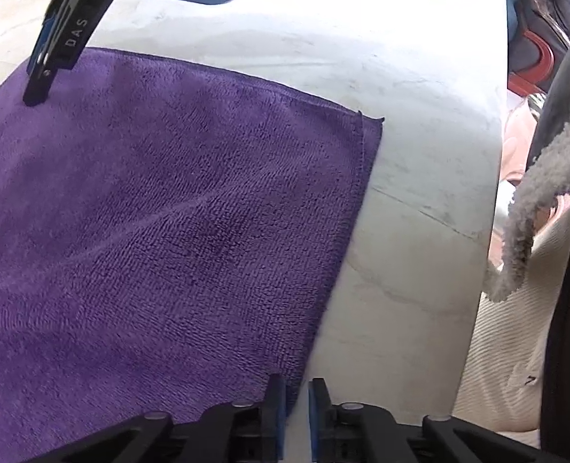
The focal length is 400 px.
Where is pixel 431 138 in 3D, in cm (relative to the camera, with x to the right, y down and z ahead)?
(10.2, -6.9, 26.4)

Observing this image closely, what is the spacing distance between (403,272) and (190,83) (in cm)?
18.9

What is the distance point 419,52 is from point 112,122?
276 millimetres

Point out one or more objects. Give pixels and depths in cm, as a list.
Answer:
- pale marble counter (423, 168): 24.5 cm

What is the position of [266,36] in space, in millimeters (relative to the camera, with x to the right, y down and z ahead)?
(-17, -171, 317)

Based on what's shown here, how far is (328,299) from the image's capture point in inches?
7.27

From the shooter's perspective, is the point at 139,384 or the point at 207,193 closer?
the point at 139,384

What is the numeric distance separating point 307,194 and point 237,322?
0.266 ft

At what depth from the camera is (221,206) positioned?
204 mm

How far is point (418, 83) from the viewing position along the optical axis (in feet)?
0.998

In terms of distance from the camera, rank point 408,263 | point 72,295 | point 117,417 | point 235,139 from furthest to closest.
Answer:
1. point 235,139
2. point 408,263
3. point 72,295
4. point 117,417

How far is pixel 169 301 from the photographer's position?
6.79 inches

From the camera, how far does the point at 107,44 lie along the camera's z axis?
296 millimetres

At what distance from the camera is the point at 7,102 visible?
242mm

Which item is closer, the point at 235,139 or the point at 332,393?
the point at 332,393

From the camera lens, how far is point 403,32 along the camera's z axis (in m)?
0.361

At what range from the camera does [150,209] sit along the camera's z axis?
7.82 inches
